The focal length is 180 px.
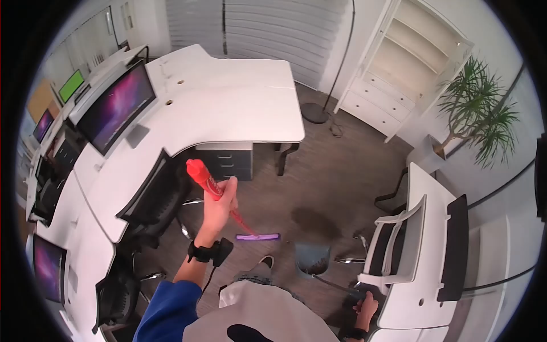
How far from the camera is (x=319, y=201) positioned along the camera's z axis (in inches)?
64.02

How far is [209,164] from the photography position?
1.48 m

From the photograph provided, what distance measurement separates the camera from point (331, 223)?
1.54 m

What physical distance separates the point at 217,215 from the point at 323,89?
2.50m

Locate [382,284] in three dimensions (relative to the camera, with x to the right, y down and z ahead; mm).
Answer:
(571, 609, 742)

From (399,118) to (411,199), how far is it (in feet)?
4.35

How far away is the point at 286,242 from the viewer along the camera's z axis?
1.38m

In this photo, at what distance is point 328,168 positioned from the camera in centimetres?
181.8

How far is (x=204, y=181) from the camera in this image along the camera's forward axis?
22.6 cm

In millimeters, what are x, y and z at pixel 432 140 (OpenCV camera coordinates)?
(1689, -424, 1406)

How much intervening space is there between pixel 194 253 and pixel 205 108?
3.246 feet

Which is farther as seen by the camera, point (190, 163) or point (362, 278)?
point (362, 278)

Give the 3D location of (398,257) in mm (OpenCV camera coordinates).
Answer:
(660, 452, 757)

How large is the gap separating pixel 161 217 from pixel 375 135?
7.790 feet

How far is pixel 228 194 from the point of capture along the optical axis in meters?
0.30

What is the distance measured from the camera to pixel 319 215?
5.048 ft

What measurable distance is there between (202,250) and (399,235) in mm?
1010

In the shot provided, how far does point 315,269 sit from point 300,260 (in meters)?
0.12

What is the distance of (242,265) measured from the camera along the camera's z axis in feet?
4.24
